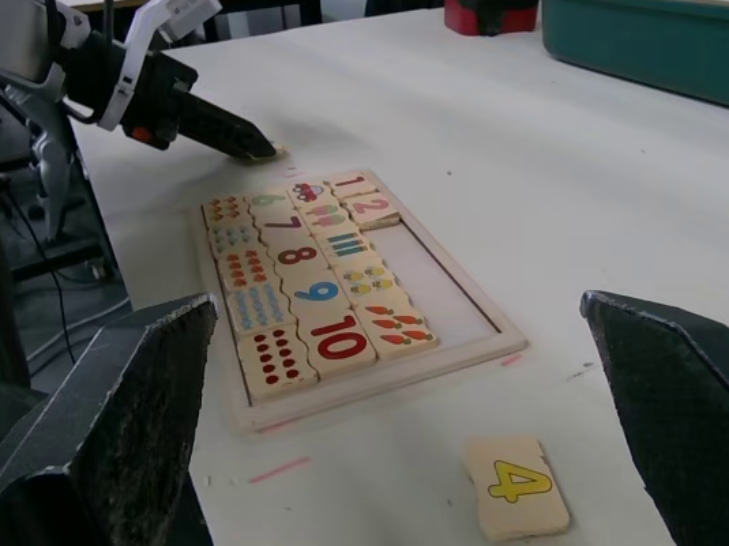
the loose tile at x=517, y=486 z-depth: 7.0 inches
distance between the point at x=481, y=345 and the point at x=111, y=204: 10.9 inches
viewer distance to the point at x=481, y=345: 9.3 inches
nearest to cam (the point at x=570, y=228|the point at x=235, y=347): the point at x=235, y=347
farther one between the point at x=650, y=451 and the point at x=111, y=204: the point at x=111, y=204
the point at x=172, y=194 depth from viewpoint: 14.8 inches
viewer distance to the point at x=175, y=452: 3.1 inches
